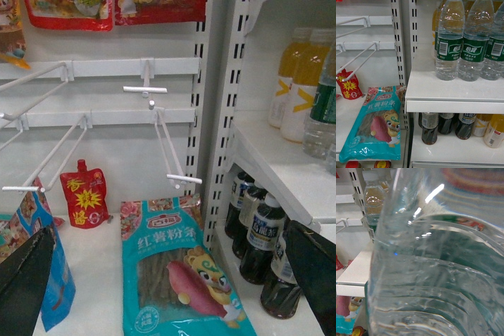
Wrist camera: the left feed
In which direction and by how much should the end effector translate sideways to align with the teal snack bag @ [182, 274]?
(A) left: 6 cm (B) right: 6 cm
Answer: B
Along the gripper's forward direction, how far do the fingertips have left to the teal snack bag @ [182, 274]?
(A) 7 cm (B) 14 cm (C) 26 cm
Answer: C
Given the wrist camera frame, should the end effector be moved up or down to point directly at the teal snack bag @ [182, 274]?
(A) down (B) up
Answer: A
